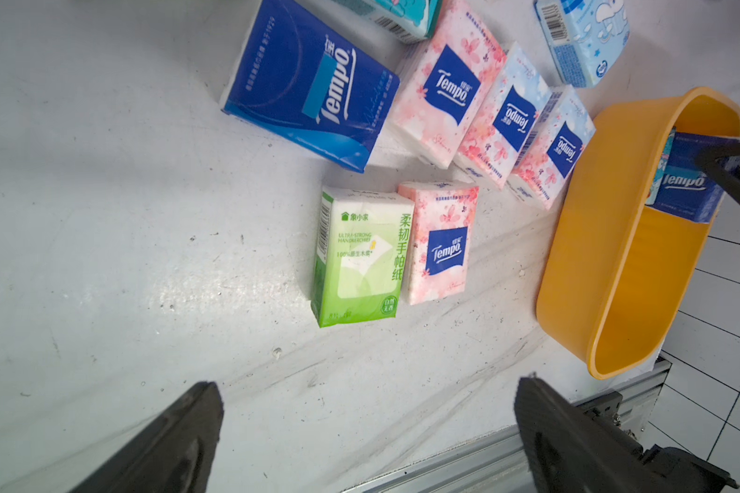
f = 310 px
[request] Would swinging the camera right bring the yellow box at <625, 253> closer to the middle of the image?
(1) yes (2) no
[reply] 1
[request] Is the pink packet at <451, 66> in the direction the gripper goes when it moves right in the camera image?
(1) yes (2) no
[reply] 1
